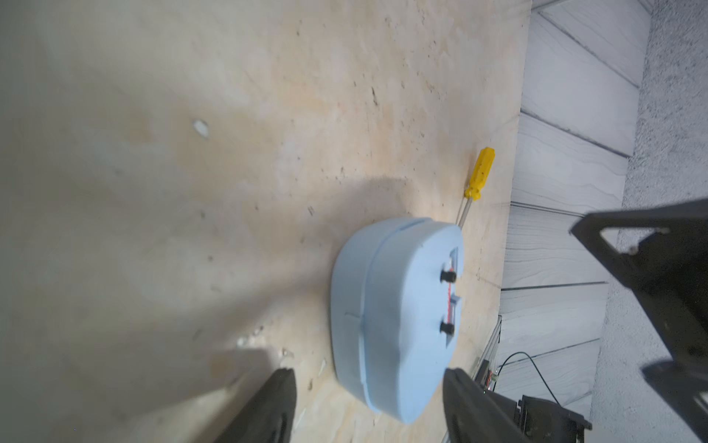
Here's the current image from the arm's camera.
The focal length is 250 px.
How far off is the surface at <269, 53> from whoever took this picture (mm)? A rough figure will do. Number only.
80
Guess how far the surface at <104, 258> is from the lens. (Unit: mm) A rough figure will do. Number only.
55
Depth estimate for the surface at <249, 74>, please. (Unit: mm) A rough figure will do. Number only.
76
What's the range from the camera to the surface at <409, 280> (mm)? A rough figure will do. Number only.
99
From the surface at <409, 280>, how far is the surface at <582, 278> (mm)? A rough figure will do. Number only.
715
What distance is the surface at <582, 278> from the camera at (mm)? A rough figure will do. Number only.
595
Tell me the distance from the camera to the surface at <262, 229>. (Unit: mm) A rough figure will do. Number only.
86
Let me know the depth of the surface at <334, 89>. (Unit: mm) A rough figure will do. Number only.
105
